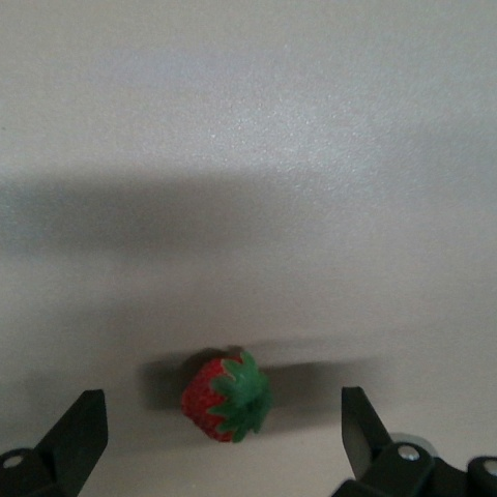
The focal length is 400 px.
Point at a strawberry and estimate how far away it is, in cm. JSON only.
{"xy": [226, 399], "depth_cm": 14.0}
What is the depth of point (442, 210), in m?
0.160
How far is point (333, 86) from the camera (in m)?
0.149
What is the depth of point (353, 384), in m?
0.171
